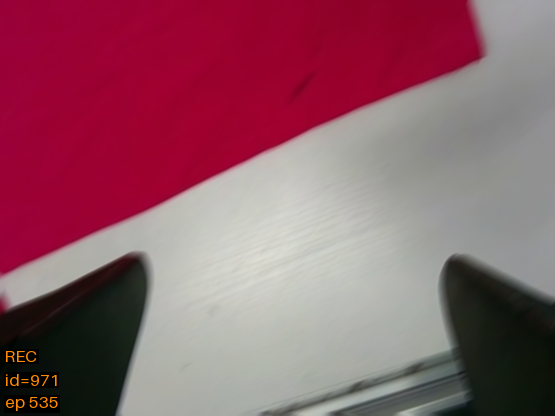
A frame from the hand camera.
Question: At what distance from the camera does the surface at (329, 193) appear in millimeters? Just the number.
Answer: 333

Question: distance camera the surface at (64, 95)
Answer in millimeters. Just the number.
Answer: 342

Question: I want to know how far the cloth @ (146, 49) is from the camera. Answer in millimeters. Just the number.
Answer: 324

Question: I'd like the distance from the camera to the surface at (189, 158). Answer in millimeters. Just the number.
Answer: 340

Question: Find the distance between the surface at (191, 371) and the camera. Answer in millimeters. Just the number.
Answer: 391

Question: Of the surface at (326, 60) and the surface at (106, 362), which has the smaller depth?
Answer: surface at (106, 362)

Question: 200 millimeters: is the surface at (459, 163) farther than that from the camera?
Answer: Yep.

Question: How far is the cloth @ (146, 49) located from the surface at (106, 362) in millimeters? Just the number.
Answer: 252

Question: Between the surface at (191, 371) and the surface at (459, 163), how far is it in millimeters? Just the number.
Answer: 255

